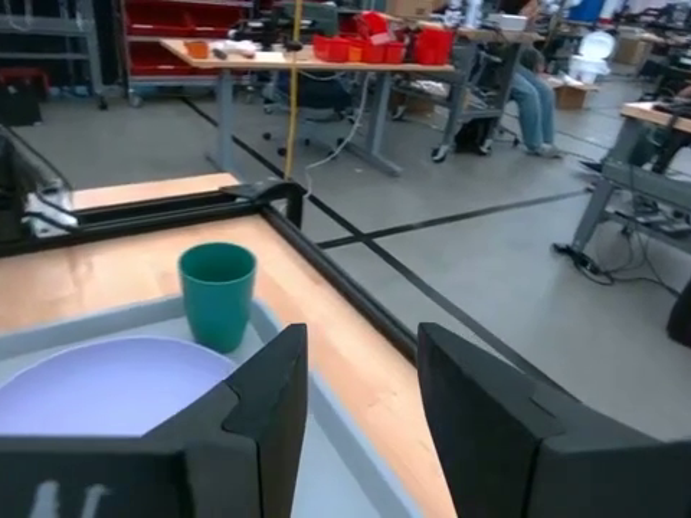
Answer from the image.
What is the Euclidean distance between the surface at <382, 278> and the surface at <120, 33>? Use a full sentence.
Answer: Measured point to point, the surface at <382, 278> and the surface at <120, 33> are 3.38 meters apart.
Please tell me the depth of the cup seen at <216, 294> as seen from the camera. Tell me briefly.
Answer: The depth of the cup seen at <216, 294> is 0.45 meters.
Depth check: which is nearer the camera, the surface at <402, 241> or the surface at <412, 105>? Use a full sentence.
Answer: The surface at <402, 241> and the surface at <412, 105> differ in depth, and the closer of them is the surface at <402, 241>.
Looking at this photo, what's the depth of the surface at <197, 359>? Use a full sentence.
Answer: The estimated depth of the surface at <197, 359> from the camera is 0.45 meters.
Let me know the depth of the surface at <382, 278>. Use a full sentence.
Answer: From the lens, the surface at <382, 278> is about 2.19 meters away.
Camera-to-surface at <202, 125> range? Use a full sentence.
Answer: The z-distance from the camera to the surface at <202, 125> is 3.79 meters.
